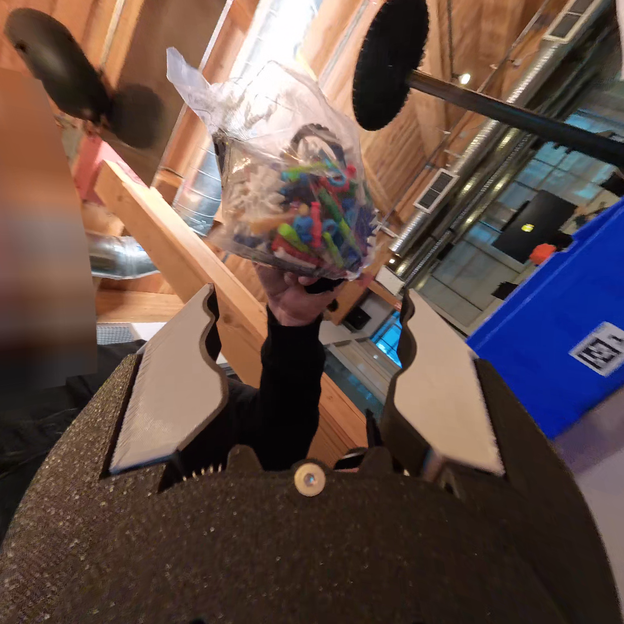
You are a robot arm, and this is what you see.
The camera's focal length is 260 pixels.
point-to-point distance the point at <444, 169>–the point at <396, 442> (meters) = 5.164
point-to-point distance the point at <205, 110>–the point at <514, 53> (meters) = 6.281
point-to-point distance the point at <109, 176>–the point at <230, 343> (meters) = 1.292
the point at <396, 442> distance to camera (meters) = 0.072
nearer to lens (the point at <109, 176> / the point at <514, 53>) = point at <109, 176>
